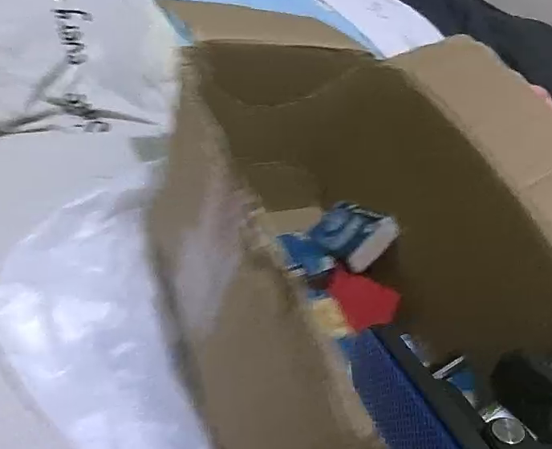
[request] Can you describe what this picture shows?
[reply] An open brown box holds several small items, including blue and red ones, with white plastic packaging lying beside it.
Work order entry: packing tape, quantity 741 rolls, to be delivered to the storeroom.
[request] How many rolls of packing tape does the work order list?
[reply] The work order lists 741 rolls of packing tape.
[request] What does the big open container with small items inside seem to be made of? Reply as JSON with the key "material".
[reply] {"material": "cardboard"}
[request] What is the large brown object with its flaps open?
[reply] A cardboard box
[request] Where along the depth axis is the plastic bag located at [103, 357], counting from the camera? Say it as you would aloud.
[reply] Twenty-six centimetres
